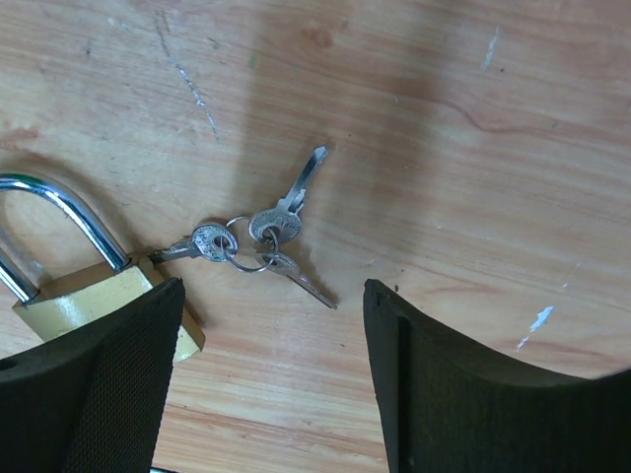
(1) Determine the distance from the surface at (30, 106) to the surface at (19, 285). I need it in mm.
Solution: 75 mm
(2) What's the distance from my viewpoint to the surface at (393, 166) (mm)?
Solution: 147 mm
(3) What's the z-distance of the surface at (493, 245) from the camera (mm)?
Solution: 163 mm
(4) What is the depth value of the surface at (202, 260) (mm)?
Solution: 170 mm
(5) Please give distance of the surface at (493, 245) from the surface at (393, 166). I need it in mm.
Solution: 51 mm
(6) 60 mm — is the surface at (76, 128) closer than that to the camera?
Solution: No
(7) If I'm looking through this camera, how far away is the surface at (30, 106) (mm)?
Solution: 137 mm
